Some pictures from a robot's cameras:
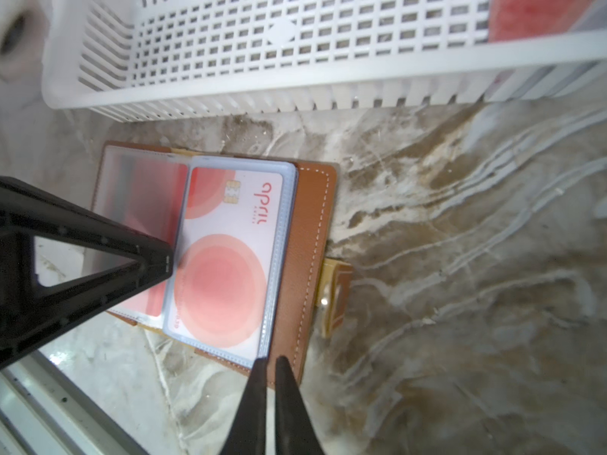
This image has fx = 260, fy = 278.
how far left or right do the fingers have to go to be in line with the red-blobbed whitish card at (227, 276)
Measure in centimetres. left: 2.1 cm
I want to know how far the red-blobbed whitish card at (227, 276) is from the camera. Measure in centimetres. 13.0 cm
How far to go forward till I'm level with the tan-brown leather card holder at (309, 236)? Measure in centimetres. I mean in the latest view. 4.4 cm
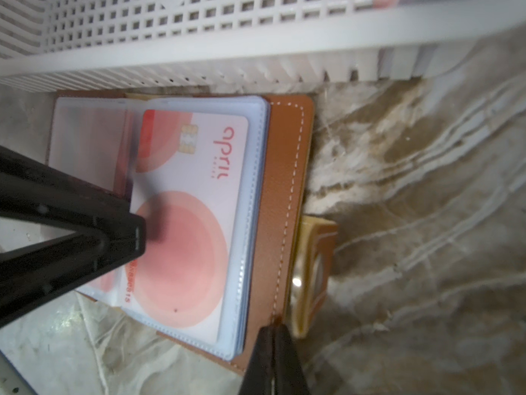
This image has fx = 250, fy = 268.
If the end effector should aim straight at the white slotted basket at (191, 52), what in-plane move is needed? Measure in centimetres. left: 2.1 cm / up: 8.9 cm
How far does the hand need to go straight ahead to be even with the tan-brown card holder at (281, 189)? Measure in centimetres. 2.1 cm
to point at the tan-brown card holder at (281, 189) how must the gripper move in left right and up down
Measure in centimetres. right: 0.4 cm / up: 4.8 cm
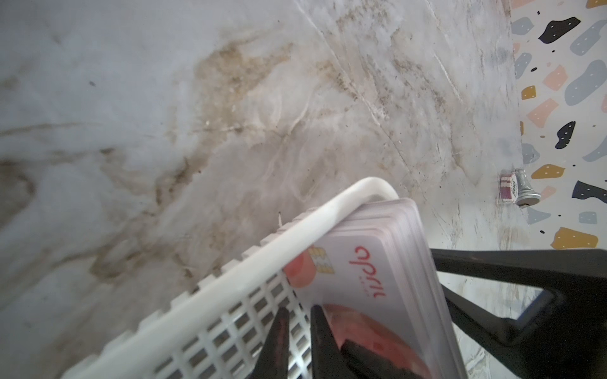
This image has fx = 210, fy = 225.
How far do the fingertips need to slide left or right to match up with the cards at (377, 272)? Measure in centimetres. right: 2.5 cm
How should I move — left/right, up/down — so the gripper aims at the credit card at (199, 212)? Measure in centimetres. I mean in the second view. left: 2.8 cm / up: 3.6 cm
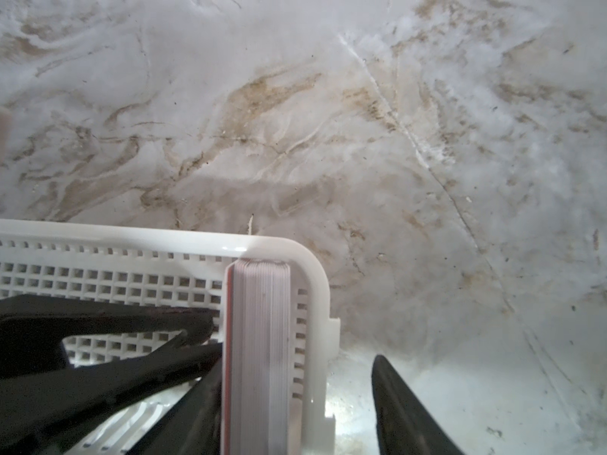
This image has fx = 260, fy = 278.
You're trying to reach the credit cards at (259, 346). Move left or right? left
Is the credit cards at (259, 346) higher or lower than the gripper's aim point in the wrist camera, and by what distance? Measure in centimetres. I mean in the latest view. up: 2.1 cm
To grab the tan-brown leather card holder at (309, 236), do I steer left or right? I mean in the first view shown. right
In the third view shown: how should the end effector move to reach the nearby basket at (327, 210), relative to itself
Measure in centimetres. right: 1.0 cm / up: 5.4 cm / back: 0.2 cm
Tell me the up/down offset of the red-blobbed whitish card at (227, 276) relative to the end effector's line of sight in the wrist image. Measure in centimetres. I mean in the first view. up: 0.7 cm
